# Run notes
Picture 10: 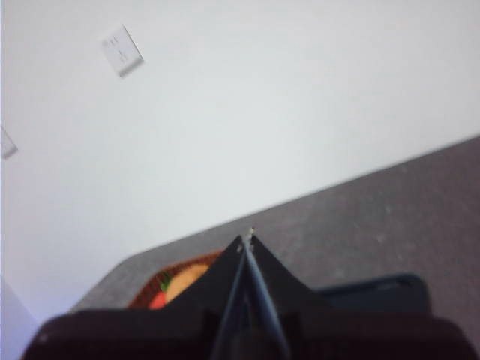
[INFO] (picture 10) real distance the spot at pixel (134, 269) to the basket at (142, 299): 14.1 inches
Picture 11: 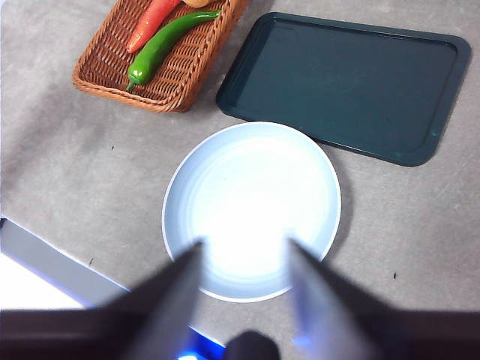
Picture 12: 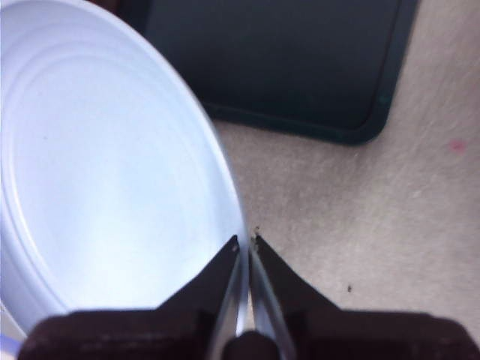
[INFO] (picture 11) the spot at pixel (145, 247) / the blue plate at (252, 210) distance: 5.4 inches
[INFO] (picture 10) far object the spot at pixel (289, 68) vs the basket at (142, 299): the spot at pixel (289, 68)
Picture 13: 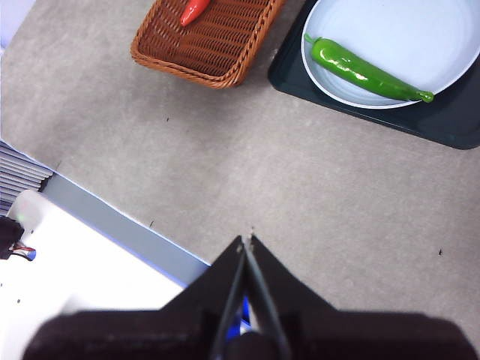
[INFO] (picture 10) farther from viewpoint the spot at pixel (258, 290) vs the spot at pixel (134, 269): the spot at pixel (134, 269)
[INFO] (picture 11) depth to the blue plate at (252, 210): 15.0 inches
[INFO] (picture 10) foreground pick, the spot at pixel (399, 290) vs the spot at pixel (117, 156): the spot at pixel (399, 290)
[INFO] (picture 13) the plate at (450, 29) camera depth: 15.2 inches
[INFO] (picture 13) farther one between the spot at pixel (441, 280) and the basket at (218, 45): the basket at (218, 45)
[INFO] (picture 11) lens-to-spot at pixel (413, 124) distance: 14.0 inches
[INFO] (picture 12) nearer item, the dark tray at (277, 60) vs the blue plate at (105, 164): the blue plate
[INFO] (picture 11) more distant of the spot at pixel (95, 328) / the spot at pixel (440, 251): the spot at pixel (440, 251)
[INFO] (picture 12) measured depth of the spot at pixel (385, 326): 2.2 inches
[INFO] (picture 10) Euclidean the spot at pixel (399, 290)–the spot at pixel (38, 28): 36.8 inches
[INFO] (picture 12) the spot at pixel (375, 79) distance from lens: 10.5 inches
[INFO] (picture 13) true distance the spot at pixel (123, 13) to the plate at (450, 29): 20.5 inches
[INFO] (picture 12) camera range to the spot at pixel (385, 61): 10.4 inches
